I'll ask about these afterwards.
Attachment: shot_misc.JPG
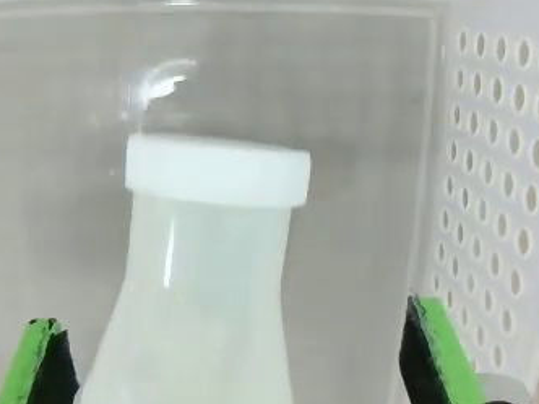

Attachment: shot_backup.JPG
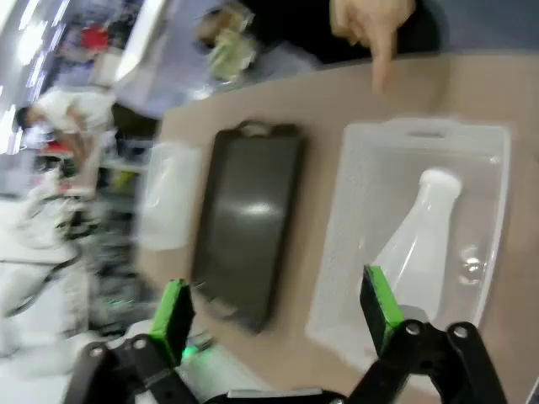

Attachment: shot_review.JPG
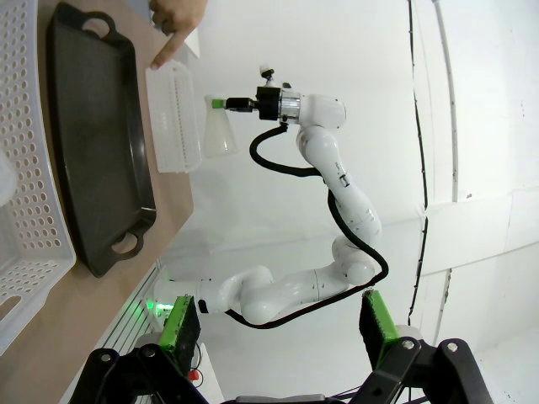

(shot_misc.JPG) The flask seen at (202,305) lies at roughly 0.144 metres from the camera.
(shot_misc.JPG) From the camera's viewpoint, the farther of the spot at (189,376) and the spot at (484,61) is the spot at (484,61).
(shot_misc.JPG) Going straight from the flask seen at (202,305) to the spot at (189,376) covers 0.019 metres.
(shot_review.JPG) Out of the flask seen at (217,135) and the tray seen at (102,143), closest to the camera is the tray.
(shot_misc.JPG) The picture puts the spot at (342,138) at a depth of 0.197 metres.
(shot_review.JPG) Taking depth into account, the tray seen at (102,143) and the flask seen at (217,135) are 0.361 metres apart.
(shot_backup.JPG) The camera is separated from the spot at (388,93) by 0.418 metres.
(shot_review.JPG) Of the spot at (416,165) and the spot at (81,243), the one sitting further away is the spot at (416,165).
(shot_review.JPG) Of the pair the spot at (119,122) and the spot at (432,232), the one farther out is the spot at (432,232).
